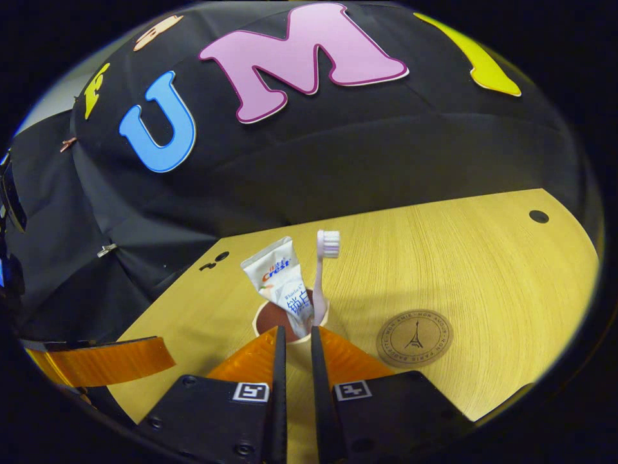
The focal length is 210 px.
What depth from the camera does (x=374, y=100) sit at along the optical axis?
298mm

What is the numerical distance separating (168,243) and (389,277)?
775mm

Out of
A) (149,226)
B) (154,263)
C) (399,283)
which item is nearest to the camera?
(399,283)

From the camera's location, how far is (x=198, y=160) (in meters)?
0.448

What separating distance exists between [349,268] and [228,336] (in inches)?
9.43

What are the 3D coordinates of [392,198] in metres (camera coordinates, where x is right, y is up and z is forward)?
(0.195, 0.087, 0.449)

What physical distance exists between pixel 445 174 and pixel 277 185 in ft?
1.298

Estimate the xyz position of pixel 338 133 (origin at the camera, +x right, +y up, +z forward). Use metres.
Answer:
(0.062, 0.219, 0.362)

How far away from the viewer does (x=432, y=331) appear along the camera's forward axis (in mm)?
175

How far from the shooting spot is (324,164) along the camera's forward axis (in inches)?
16.55

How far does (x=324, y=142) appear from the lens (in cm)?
38.2

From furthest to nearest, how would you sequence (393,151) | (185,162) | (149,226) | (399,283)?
(149,226) → (185,162) → (393,151) → (399,283)

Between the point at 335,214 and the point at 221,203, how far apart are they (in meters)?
0.324

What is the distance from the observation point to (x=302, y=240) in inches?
19.42

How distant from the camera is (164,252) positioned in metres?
0.706

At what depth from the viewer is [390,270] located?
0.302 meters

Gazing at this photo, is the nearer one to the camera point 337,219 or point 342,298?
point 342,298

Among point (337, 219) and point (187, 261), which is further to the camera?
point (187, 261)

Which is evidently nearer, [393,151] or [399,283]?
[399,283]

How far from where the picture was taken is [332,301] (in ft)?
0.943

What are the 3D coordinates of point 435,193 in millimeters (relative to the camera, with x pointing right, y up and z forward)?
(294, 101, 407)

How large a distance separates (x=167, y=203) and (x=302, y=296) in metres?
0.632

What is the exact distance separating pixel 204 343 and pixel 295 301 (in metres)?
0.250
